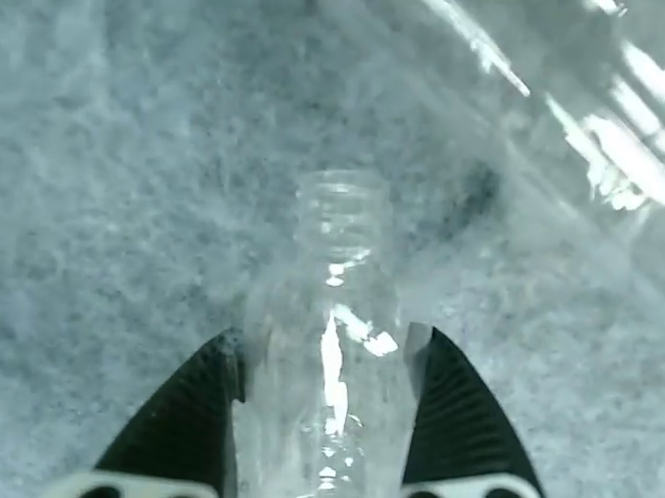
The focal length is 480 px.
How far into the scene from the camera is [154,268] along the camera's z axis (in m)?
0.12

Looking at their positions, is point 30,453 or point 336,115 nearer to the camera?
point 336,115

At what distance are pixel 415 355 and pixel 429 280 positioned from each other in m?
0.02

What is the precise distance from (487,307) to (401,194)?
0.123 feet

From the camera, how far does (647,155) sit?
0.10 meters

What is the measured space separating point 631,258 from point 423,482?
0.07 m

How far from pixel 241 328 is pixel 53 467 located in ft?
0.29

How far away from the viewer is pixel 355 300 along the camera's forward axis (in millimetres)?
112

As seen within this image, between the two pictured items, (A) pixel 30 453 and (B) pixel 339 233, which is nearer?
(B) pixel 339 233

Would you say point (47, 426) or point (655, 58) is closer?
point (655, 58)

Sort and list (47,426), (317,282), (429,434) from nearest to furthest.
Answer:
(429,434) → (317,282) → (47,426)

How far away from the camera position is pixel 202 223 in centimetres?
11.6

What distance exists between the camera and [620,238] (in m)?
0.11

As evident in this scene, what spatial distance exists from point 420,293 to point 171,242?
6.2 cm

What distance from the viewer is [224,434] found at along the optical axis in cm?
9.0

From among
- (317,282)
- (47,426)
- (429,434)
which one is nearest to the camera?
(429,434)

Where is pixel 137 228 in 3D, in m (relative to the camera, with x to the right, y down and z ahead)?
(-0.047, -0.005, 0.118)

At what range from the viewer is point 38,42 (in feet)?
0.33

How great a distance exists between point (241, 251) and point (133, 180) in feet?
0.10

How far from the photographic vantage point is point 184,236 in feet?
0.39

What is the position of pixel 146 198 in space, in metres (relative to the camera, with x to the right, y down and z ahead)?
(-0.044, -0.012, 0.115)

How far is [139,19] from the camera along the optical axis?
0.323 feet

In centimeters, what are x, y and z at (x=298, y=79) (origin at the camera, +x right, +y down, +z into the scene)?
(-0.7, -3.6, 10.1)
